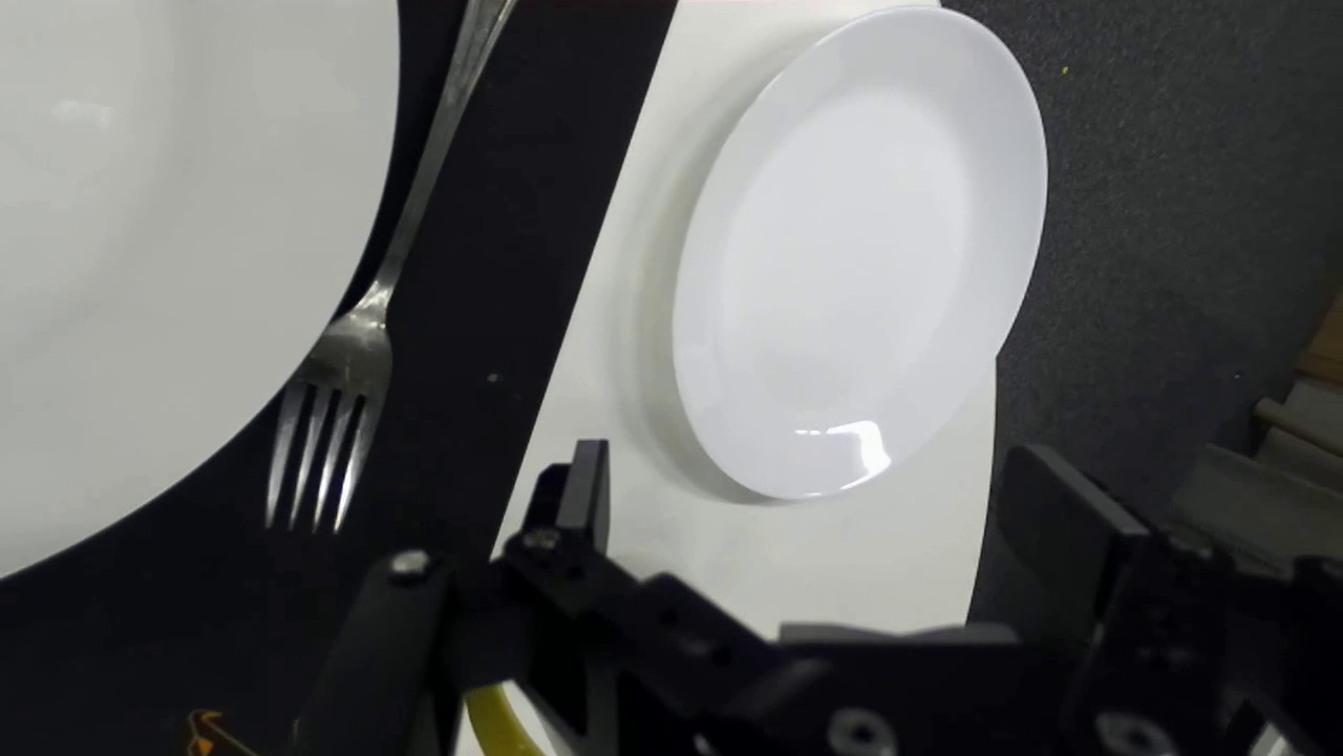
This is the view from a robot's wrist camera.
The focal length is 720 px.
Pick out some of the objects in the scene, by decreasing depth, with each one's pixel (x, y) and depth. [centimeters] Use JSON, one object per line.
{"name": "large white round plate", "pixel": [860, 247], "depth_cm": 29.3}
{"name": "black placemat", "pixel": [186, 604], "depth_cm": 20.3}
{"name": "silver metal fork", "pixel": [348, 365], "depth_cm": 19.9}
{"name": "large white round plate", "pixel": [190, 192], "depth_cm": 16.0}

